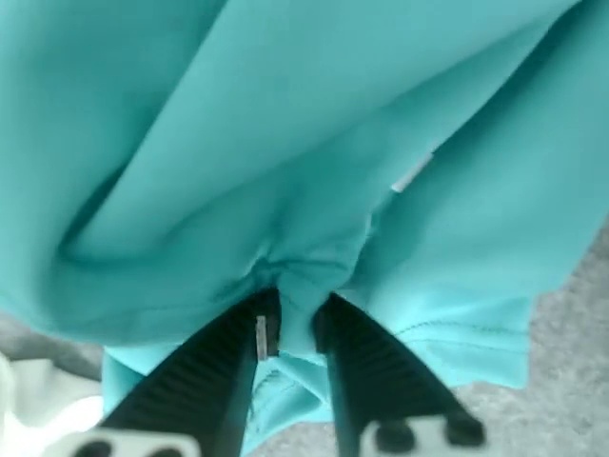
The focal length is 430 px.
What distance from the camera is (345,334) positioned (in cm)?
11.0

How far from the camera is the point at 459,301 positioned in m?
0.128

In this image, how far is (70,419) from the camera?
145mm

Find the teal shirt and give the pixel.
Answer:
(285, 143)

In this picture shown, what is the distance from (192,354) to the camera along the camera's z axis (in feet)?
0.327

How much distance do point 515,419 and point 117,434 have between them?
146 millimetres

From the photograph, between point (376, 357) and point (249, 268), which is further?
point (249, 268)

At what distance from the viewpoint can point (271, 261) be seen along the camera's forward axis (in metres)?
0.124

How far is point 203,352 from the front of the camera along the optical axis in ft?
0.331

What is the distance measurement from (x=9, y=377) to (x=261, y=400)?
81mm

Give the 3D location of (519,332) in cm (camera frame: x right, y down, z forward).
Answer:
(6.7, 3.2, 13.4)

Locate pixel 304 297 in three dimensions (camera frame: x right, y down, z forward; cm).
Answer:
(0.0, 2.0, 12.6)

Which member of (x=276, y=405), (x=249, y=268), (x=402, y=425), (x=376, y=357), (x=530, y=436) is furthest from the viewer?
(x=530, y=436)

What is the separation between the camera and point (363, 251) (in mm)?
126

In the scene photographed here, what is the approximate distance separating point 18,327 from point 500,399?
6.42 inches

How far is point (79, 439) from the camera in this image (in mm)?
72

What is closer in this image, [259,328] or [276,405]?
[259,328]

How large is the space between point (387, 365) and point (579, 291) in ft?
0.280
